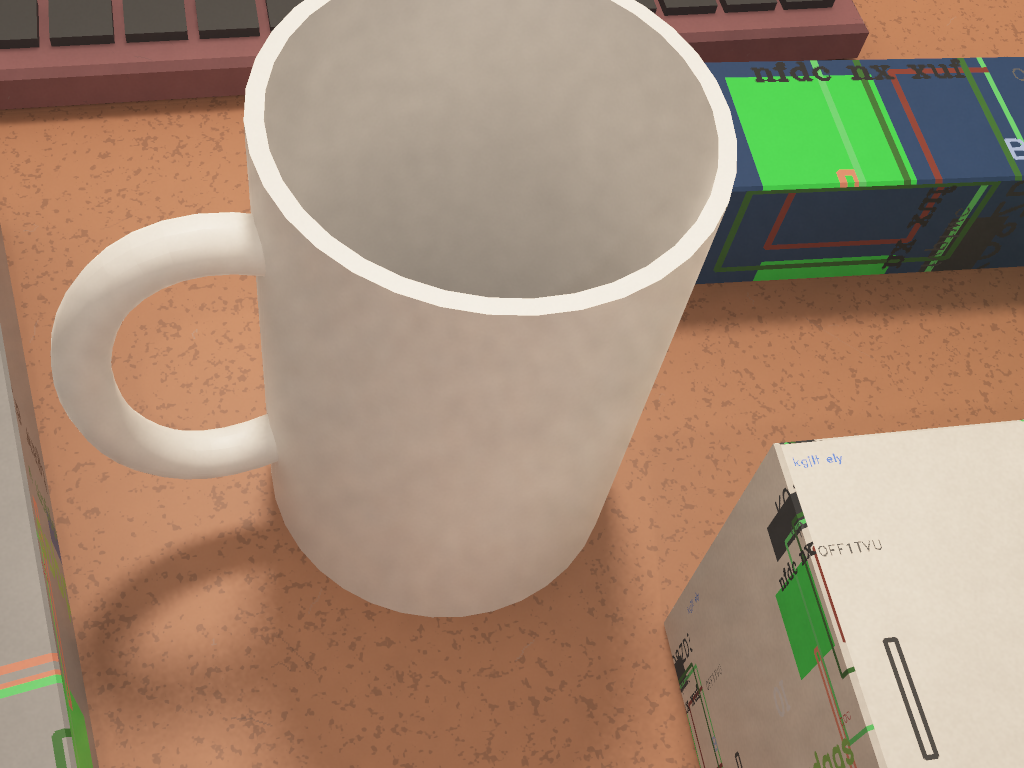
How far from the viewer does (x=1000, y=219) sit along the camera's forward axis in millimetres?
321

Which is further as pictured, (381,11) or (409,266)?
(409,266)

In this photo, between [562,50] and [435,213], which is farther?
[435,213]

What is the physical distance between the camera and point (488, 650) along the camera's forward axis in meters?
0.262

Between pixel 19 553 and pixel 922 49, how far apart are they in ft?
1.007

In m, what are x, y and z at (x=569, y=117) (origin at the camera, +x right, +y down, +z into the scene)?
(0.011, -0.051, 0.236)

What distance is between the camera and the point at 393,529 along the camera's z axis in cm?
23.3

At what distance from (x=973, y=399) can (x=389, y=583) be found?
0.161m

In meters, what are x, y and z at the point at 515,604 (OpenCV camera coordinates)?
(0.001, 0.048, 0.269)

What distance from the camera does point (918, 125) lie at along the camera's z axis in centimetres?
31.2

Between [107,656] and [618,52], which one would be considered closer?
[618,52]

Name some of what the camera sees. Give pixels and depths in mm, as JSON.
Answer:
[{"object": "mug", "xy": [455, 192], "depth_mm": 261}]

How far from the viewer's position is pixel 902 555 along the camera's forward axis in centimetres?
19.5

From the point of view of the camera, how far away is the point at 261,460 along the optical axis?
0.818ft

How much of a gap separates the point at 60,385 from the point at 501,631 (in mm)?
108

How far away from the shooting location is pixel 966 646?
0.615 ft

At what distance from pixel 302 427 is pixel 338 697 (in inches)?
2.54

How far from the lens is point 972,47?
39.2cm
